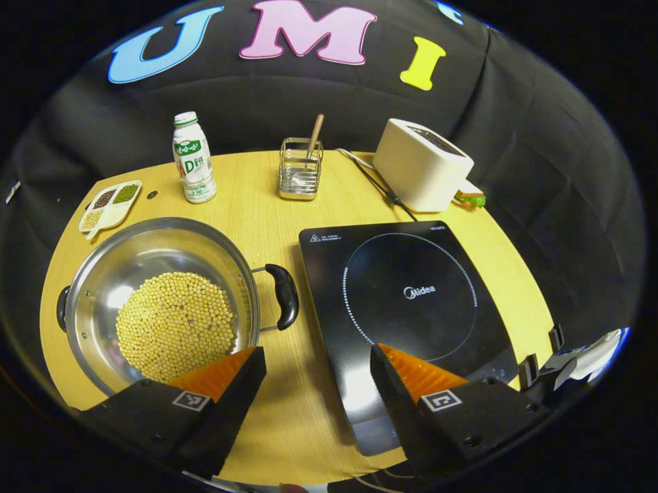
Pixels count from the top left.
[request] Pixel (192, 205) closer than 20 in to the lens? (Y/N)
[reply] Y
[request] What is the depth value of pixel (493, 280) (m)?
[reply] ~0.334 m
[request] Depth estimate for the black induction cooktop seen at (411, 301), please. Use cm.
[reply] ~22.5 cm
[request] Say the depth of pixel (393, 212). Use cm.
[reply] ~41.9 cm
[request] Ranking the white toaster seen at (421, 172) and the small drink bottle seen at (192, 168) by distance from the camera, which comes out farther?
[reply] The white toaster
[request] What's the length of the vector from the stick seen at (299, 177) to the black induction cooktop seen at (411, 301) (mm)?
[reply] ~295 mm
